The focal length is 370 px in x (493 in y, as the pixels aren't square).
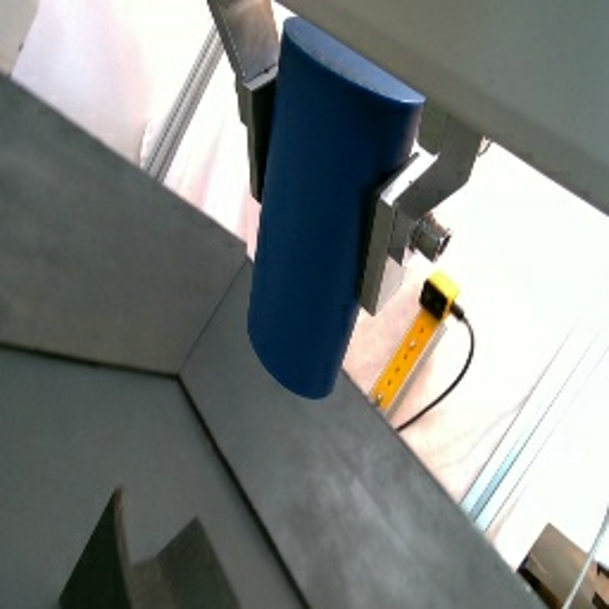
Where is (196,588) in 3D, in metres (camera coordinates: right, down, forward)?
(-0.082, 0.171, 0.299)

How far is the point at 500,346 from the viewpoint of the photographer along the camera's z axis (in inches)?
21.97

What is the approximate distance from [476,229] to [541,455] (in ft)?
0.890

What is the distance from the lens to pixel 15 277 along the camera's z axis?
372 millimetres

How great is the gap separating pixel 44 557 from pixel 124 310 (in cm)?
25.4

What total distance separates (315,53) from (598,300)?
1.921 feet

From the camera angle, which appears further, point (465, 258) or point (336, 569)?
point (465, 258)

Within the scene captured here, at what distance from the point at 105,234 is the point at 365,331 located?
0.420m

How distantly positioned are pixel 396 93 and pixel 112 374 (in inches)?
17.60

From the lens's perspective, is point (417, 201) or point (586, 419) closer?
point (417, 201)

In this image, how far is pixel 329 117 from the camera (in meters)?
0.103

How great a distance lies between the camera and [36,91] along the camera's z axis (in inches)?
31.95

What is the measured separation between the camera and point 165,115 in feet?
3.300

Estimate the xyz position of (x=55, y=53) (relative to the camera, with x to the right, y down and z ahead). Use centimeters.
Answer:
(-53.0, -41.8, 81.0)

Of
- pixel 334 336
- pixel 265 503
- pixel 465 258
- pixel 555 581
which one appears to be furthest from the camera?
pixel 555 581

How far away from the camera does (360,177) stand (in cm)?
11.0

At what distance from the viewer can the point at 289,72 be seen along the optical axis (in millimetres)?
106

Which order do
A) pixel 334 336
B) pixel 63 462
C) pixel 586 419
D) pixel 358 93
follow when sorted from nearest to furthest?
pixel 358 93 → pixel 334 336 → pixel 63 462 → pixel 586 419

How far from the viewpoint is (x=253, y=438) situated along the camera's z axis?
1.610 ft

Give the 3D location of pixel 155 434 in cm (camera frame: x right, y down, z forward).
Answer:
(-16.5, 11.1, 43.4)

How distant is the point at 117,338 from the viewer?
0.462 metres

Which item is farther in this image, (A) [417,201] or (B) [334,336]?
(B) [334,336]

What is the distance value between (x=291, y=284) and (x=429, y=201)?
0.050 meters
